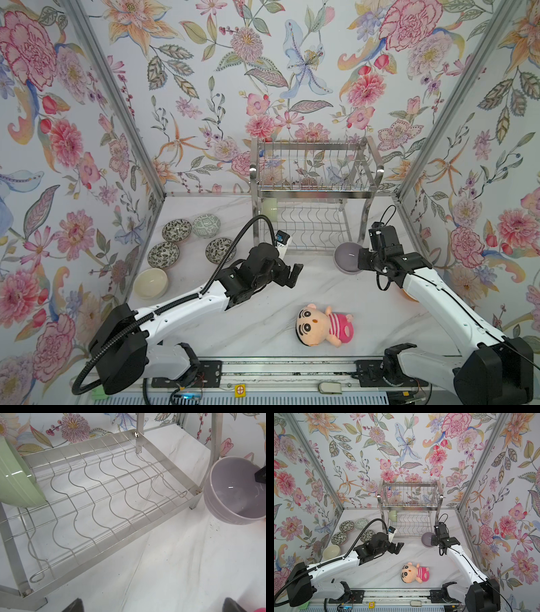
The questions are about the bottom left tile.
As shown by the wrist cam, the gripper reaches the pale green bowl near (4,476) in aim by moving up.
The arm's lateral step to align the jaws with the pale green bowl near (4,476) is 0.223 m to the left.
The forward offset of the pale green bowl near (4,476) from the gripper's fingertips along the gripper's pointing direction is 0.163 m.
